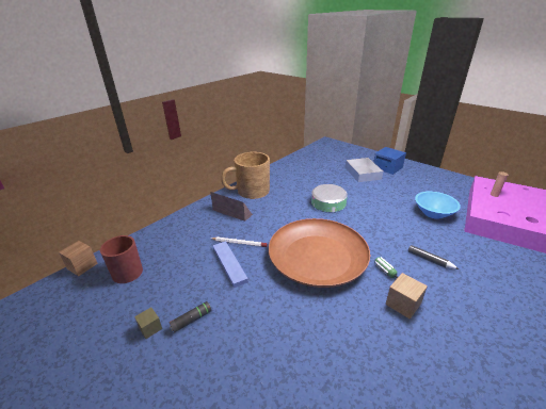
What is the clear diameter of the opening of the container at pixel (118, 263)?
0.051 m
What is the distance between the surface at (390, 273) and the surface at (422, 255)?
0.091 m
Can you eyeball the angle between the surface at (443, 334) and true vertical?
90°
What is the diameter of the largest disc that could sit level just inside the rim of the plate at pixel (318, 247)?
0.189 m
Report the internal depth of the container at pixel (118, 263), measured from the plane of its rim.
0.064 m
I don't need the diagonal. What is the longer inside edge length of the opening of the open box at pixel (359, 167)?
0.088 m
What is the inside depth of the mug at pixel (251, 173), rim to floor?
0.085 m
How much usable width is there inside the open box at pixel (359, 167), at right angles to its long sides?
0.067 m
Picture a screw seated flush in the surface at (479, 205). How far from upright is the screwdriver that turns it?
0°
